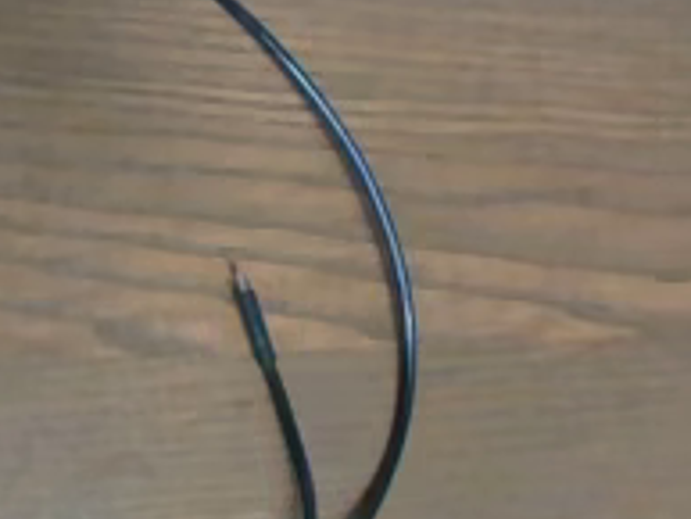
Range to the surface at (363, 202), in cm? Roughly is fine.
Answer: Estimated at 42 cm.
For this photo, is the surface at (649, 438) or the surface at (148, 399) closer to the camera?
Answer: Should be the surface at (148, 399).
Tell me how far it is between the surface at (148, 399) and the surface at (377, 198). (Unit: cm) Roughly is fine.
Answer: That's roughly 11 cm.
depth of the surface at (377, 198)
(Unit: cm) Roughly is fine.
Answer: The camera is 42 cm from the surface at (377, 198).
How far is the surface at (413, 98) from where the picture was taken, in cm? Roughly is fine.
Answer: 44 cm, roughly.
